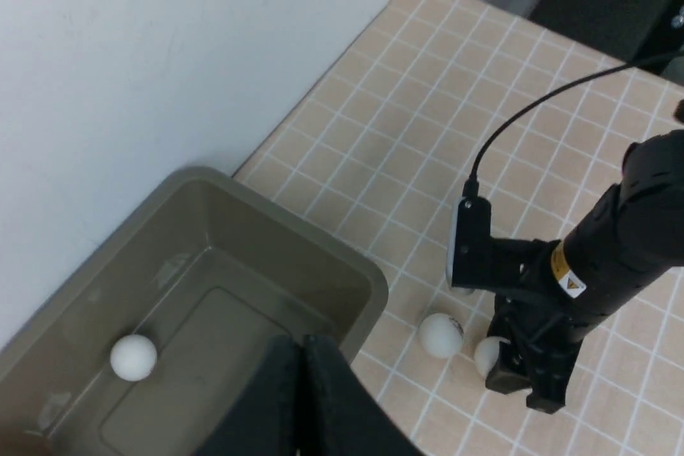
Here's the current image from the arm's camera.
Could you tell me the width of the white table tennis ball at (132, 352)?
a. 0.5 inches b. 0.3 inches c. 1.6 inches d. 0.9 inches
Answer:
c
